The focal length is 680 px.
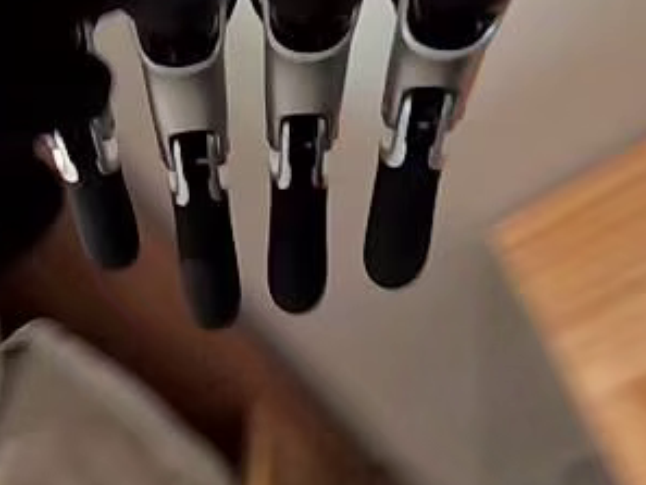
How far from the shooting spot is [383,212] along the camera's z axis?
145 millimetres

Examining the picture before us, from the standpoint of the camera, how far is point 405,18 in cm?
11.6

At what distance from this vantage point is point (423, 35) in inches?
4.57

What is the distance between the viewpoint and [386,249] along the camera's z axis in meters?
0.149

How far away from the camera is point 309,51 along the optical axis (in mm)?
125

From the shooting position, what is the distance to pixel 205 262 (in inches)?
5.78

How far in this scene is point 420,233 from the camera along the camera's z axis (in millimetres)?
148

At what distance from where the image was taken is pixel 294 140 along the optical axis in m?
0.138

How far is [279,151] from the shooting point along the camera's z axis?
0.141m
